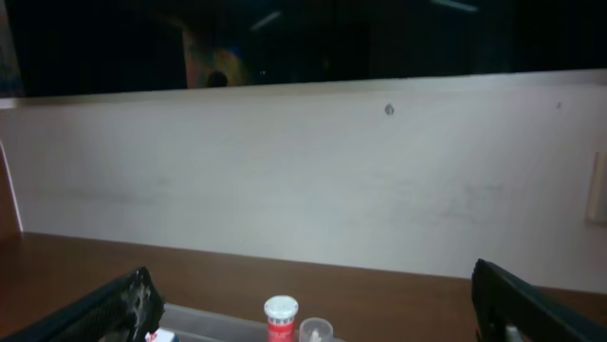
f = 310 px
Check which of the spot at x=122, y=165 and the spot at x=330, y=105 is farther from the camera. Answer: The spot at x=122, y=165
Check which of the spot at x=181, y=159 and the spot at x=531, y=314 is farther from the camera. Answer: The spot at x=181, y=159
Guess how far the spot at x=47, y=104 is from the lens. Answer: 0.807 m
distance camera the spot at x=85, y=162 Answer: 0.811 m
Compute the depth of the spot at x=68, y=148 in camera coordinates. Answer: 0.817 m
How far apart, point to point, are the spot at x=330, y=105 and the spot at x=122, y=165? Answer: 0.552 m
What distance is there between the spot at x=531, y=314 and the spot at x=68, y=148? Answer: 1.012 m
